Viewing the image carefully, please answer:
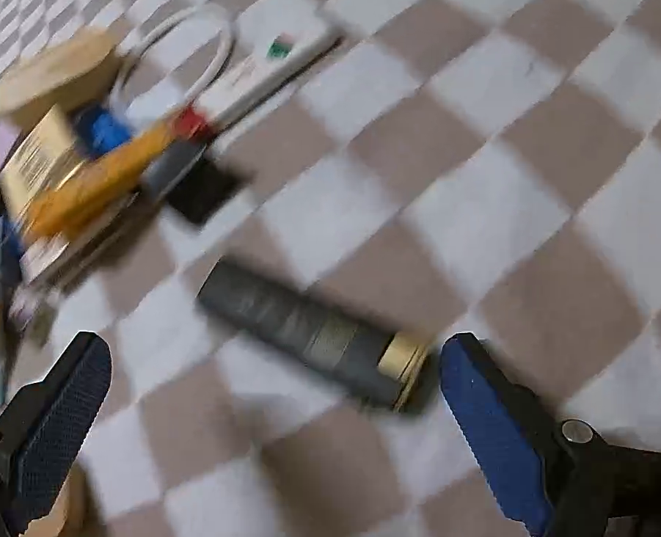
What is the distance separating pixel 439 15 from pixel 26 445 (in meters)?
0.199

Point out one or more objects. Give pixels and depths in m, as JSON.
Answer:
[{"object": "bed", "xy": [603, 166], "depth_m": 0.120}, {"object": "dark tube", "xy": [311, 334], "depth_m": 0.127}]

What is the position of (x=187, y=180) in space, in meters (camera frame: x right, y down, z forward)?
(-0.054, -0.033, 0.163)

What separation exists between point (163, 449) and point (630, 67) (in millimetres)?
216

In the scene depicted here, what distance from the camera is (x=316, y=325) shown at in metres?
0.128

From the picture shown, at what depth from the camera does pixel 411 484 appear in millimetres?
113

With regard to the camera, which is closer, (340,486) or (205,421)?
(340,486)

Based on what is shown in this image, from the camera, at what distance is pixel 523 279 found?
4.75 inches

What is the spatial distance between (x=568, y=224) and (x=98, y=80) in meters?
0.249

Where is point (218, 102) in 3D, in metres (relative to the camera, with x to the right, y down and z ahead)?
(-0.048, -0.072, 0.184)

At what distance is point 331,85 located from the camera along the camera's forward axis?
0.569 ft

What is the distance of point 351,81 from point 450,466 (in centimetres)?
14.3

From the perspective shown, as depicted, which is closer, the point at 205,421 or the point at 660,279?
the point at 660,279

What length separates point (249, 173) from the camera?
0.570ft

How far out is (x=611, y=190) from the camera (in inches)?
4.58

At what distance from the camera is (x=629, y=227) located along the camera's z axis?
110 millimetres

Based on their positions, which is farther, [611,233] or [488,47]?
[488,47]

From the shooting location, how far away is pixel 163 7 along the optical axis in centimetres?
24.5
